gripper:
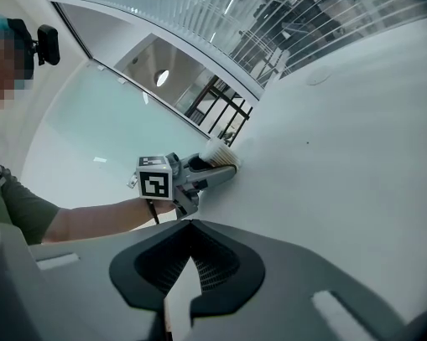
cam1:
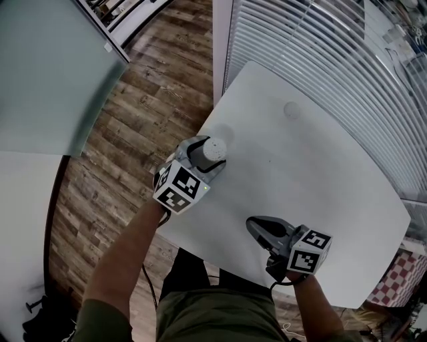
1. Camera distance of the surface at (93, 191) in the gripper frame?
96.7 cm
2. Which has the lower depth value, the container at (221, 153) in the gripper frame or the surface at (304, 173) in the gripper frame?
the surface at (304, 173) in the gripper frame
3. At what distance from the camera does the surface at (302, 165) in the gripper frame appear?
16.1 cm
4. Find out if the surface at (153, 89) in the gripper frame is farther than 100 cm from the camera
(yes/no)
yes
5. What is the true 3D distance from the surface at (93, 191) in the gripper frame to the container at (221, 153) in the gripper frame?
146.8 cm
